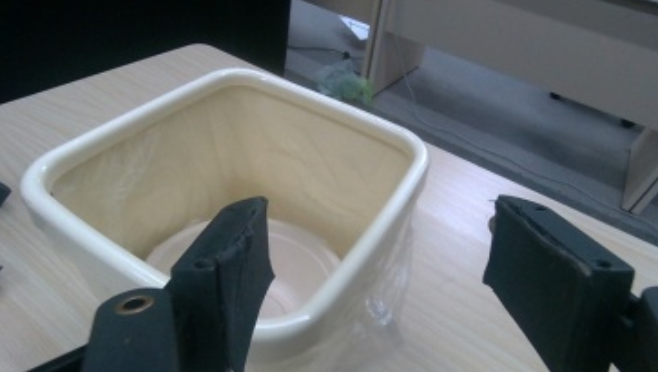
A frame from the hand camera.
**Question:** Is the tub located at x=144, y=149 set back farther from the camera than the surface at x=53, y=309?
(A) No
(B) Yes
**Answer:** A

